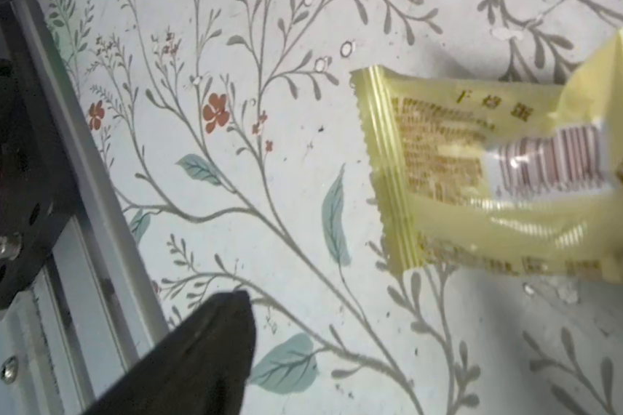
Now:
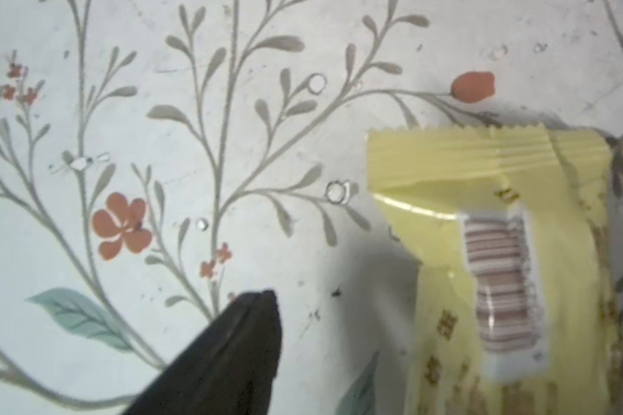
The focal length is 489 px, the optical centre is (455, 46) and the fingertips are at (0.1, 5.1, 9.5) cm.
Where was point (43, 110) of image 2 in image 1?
[181, 55]
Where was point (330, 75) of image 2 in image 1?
out of view
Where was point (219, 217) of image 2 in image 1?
[261, 96]
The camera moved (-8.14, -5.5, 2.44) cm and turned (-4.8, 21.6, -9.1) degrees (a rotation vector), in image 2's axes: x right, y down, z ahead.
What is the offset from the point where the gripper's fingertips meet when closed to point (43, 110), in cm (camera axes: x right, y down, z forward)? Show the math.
In image 1: (181, 55)
Lens distortion: small
Without the rotation = (181, 55) rotated by (4.8, -21.6, 9.1) degrees = (-142, -70)
Disparity in x = -142 − 43 = -185 px
Pixels from centre = -142 − 455 = -597 px
Depth = (focal length × move right − pixels from centre × move ahead) / disparity = (489 × (-8.14) − (-597) × 2.44) / (-185) = (-3980.46 − (-1456.68)) / (-185) = -2523.78 / (-185) = 13.6 cm
Right of the camera = (x − centre x) × depth / focal length = (43 − 455) × 13.6 / 489 = -11.5 cm
Down from the camera = (y − centre y) × depth / focal length = (110 − 46) × 13.6 / 489 = 1.8 cm
From the fingertips = (right, down, depth) − fingertips = (-11.5, 1.8, 13.6) − (0.1, 5.1, 9.5) = (-11.6, -3.3, 4.1) cm
Between the fingers? no
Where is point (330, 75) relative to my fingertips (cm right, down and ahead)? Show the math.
In image 1: out of view, so can't triangulate
Depth by eye ≈ 12.9 cm
Right of the camera = (x − centre x) × depth / focal length = (330 − 455) × 12.9 / 489 = -3.3 cm
Down from the camera = (y − centre y) × depth / focal length = (75 − 46) × 12.9 / 489 = 0.8 cm
From the fingertips = (right, down, depth) − fingertips = (-3.3, 0.8, 12.9) − (0.1, 5.1, 9.5) = (-3.4, -4.3, 3.4) cm
Between the fingers? no
